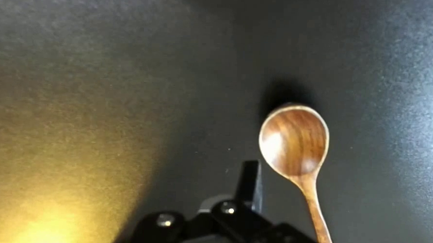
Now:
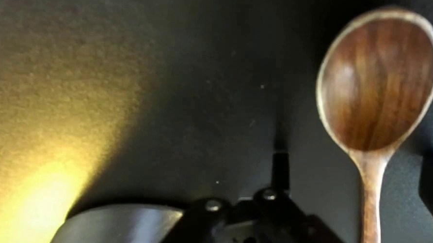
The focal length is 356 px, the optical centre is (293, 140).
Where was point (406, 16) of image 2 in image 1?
[296, 107]
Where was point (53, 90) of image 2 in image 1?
[95, 174]
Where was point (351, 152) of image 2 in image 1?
[291, 178]
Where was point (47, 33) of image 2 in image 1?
[93, 142]
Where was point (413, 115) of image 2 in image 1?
[321, 150]
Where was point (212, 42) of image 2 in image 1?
[194, 130]
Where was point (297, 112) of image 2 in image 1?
[253, 159]
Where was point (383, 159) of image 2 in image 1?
[312, 178]
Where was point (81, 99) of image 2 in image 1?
[114, 176]
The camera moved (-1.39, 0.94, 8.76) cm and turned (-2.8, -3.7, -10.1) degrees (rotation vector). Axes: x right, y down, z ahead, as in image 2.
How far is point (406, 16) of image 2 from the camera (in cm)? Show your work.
Same point in image 1: (296, 107)
Lens distortion: small
Corrected for the turn = (296, 107) rotated by (2.8, 3.7, 10.1) degrees = (326, 92)
Disparity in x = 326 - 406 = -80 px
Pixels from centre = 326 - 293 = 33 px
Depth = (focal length * move right - pixels from centre * move ahead) / disparity = (356 * (-1.39) - 33 * 8.76) / (-80) = (-494.84 - 289.08) / (-80) = -783.92 / (-80) = 9.8 cm
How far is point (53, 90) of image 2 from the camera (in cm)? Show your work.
Same point in image 1: (95, 174)
Lens distortion: small
Corrected for the turn = (95, 174) rotated by (2.8, 3.7, 10.1) degrees = (123, 124)
Disparity in x = 123 - 53 = 70 px
Pixels from centre = 123 - 293 = -170 px
Depth = (focal length * move right - pixels from centre * move ahead) / disparity = (356 * (-1.39) - (-170) * 8.76) / 70 = (-494.84 - (-1489.2)) / 70 = 994.36 / 70 = 14.2 cm
